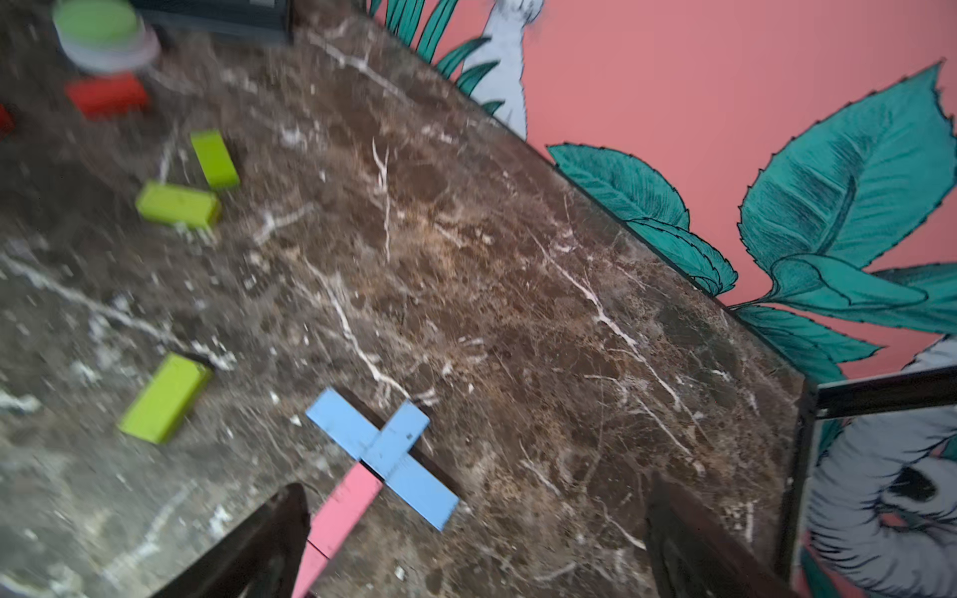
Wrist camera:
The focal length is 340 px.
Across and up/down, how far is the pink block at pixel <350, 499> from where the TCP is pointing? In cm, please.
left: 10.2, down: 16.6
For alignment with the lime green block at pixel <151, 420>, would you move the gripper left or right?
left
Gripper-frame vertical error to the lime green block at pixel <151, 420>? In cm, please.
down: 10.1
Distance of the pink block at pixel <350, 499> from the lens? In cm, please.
27.5
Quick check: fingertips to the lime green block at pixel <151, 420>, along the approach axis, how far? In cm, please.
13.1
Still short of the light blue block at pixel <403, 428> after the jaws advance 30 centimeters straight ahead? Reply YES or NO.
NO
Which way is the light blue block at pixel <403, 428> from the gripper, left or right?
left
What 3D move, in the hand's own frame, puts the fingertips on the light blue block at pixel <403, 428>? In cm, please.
left: 6.5, down: 14.0, forward: 16.4
